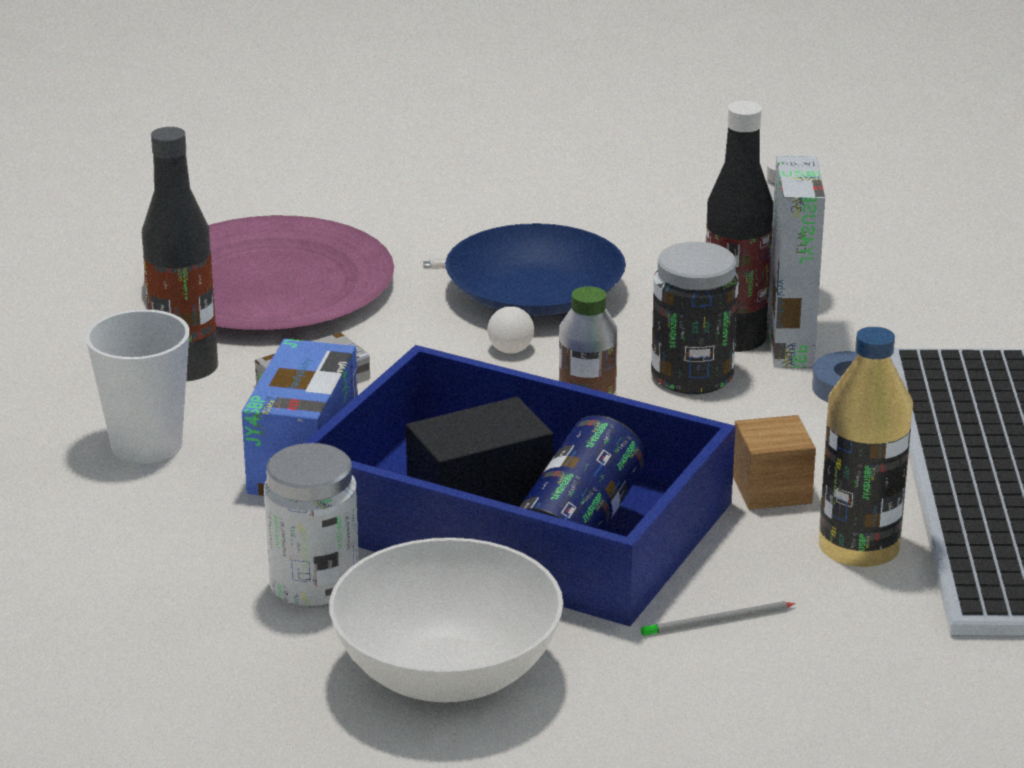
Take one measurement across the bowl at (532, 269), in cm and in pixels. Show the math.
Physical size: about 17.0 cm
Edges: (446, 269), (624, 269)
Size in pixels = 624 - 446 = 178 px
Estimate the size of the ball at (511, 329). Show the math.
Physical size: about 4.2 cm
Edges: (511, 307), (511, 353)
Size in pixels = 353 - 307 = 46 px
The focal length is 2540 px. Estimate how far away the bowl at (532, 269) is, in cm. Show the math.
Depth = focal length * physical size / size in pixels = 2540 * 17.0 / 178 = 242.6 cm
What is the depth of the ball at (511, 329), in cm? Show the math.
Depth = focal length * physical size / size in pixels = 2540 * 4.2 / 46 = 231.9 cm
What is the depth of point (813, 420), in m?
2.234
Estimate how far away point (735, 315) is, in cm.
225.4
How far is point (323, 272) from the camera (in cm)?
247.2
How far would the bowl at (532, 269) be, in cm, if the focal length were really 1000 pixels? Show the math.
Depth = focal length * physical size / size in pixels = 1000 * 17.0 / 178 = 95.5 cm
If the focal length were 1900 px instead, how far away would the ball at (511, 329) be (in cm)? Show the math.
Depth = focal length * physical size / size in pixels = 1900 * 4.2 / 46 = 173.5 cm
